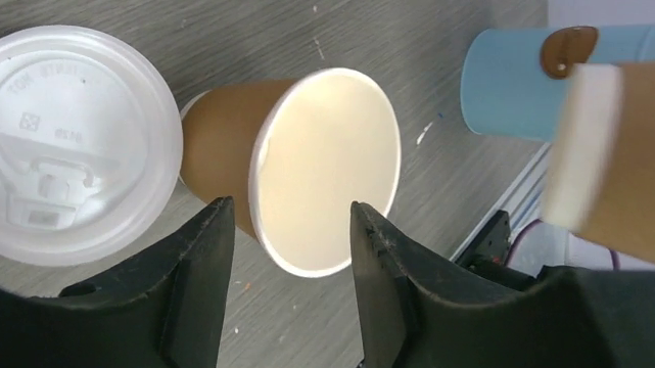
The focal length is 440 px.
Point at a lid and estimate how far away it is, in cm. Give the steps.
Position in the image: (55, 138)
Endpoints: (55, 26), (55, 265)
Apparent size = 265 − 26 = 239 px
Real size ≈ 9.2 cm
Distance from the camera = focal length × real size ÷ apparent size = 440 × 9.2 ÷ 239 = 16.9 cm
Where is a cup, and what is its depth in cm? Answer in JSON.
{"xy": [519, 61], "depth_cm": 38.2}
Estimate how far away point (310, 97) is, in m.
0.177
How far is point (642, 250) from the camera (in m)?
0.145
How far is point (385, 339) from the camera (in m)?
0.088
